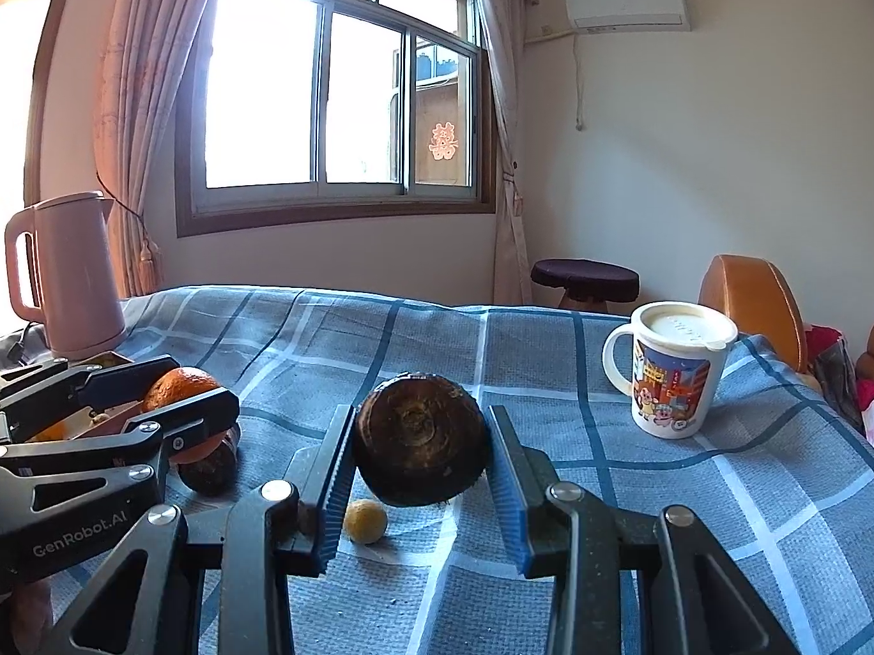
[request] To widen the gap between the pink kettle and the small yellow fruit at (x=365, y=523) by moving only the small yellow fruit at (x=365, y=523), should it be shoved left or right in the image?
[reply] right
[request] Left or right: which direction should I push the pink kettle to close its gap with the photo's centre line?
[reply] right
